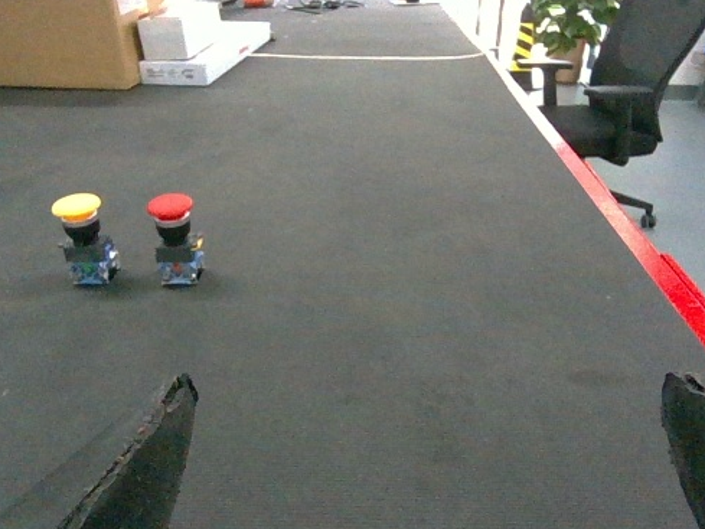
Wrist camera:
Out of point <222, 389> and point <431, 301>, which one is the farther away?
Point <431, 301>.
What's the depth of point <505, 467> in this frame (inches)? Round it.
14 inches.
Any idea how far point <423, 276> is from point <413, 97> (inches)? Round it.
26 inches.
